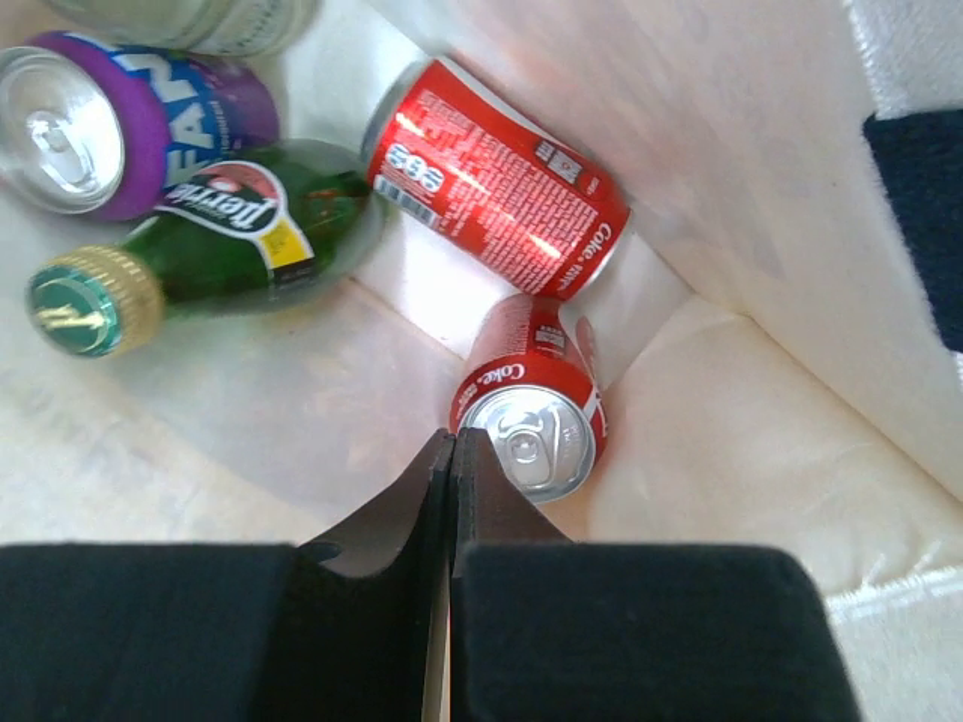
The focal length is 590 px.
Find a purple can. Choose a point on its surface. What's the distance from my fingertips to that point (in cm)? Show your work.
Where the fingertips would meet: pixel (458, 442), depth ≈ 14.9 cm
Purple can: pixel (109, 127), depth ≈ 19.9 cm
Forward = object depth - fingertip depth = 19.9 - 14.9 = 5.0 cm
Right of the fingertips ≈ -12.2 cm
Down from the fingertips ≈ -10.1 cm
Straight-line distance = √(forward² + right² + down²) = √(5.0² + (-12.2)² + (-10.1)²) = 16.6 cm
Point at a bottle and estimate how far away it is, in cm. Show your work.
Pixel: (276, 221)
Opposite edges: (175, 187), (228, 312)
Span in the image = √((228 - 175)² + (312 - 187)²) = 136 px
Actual span ≈ 4.5 cm
Distance from the camera = focal length × actual span / span in the image = 590 × 4.5 / 136 = 19.5 cm
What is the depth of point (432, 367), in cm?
31.3
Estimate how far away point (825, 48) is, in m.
0.082
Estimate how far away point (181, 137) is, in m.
0.221
